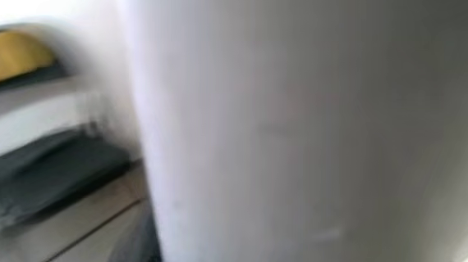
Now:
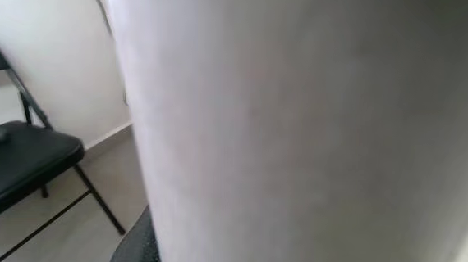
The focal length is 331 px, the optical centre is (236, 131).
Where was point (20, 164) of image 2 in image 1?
[71, 170]
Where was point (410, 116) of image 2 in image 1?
out of view
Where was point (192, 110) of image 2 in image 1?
out of view
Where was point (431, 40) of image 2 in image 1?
out of view
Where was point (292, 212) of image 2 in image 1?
out of view
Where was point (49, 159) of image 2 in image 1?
[97, 167]
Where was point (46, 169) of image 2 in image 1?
[93, 176]
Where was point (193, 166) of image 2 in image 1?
out of view
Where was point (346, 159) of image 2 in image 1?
out of view
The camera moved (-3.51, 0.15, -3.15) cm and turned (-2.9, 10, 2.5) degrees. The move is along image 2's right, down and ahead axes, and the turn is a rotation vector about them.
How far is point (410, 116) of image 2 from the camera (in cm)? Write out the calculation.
Match in image 1: out of view, so can't triangulate
Depth ≈ 4.3 cm
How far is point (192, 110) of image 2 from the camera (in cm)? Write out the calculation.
Match in image 1: out of view, so can't triangulate
Depth ≈ 4.7 cm
